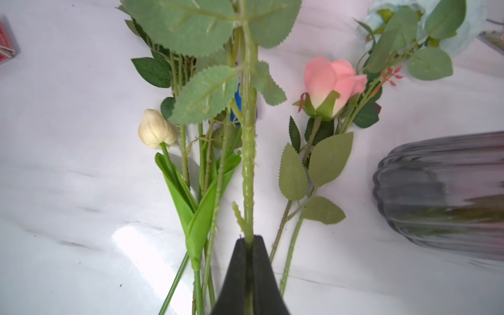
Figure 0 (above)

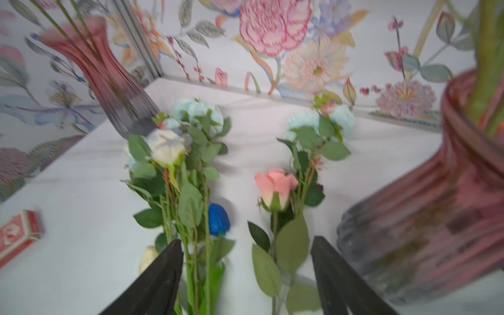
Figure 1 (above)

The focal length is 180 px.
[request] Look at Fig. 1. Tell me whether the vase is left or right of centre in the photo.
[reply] Right
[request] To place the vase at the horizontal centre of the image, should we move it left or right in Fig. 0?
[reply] Left
